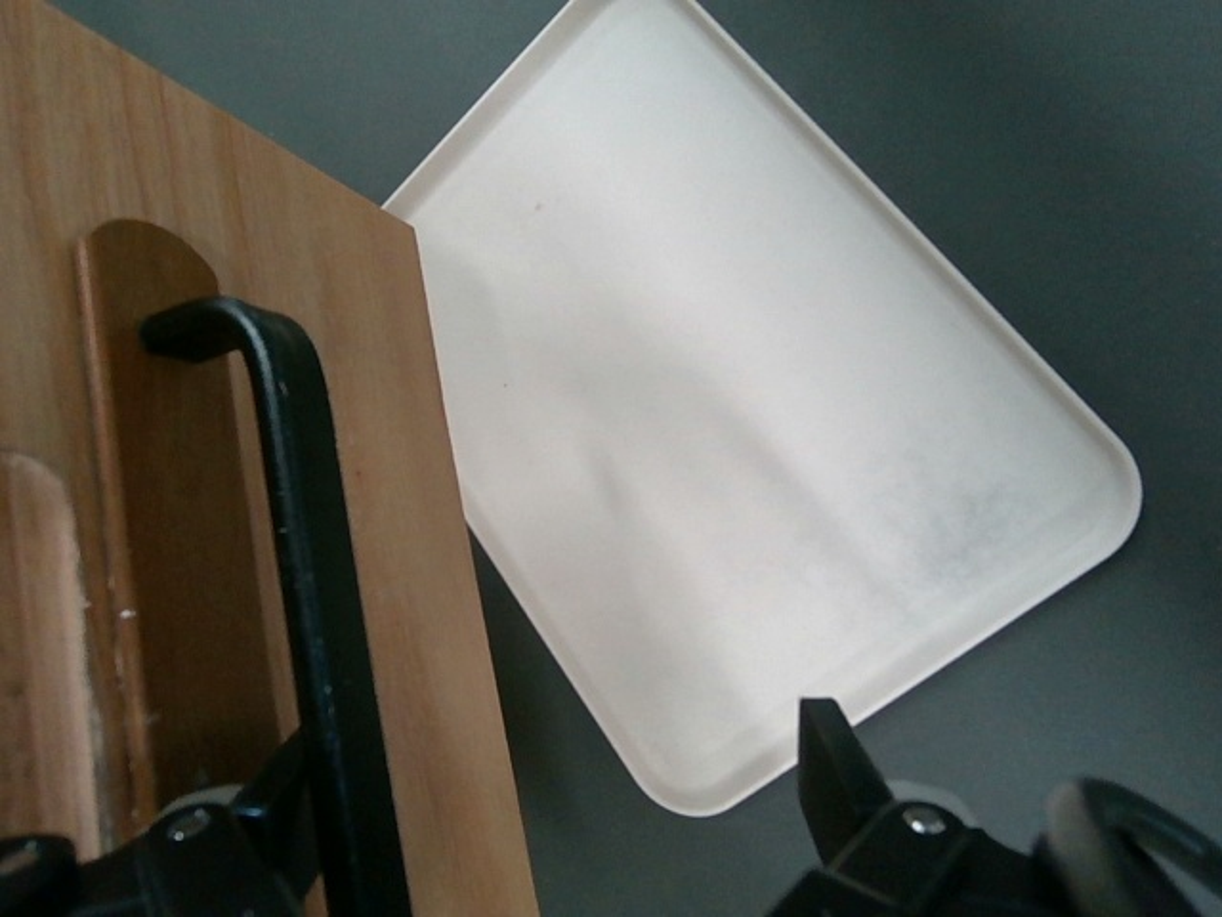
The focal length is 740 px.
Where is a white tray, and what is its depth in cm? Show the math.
Position in the image: (770, 467)
Edges: (514, 64), (922, 677)
Span in the image = √((922 − 514)² + (677 − 64)²) = 736 px
Actual span ≈ 38.6 cm
Depth = focal length × actual span / span in the image = 740 × 38.6 / 736 = 38.8 cm
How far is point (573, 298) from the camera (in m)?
0.403
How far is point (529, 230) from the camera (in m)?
0.414
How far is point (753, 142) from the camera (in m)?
0.371
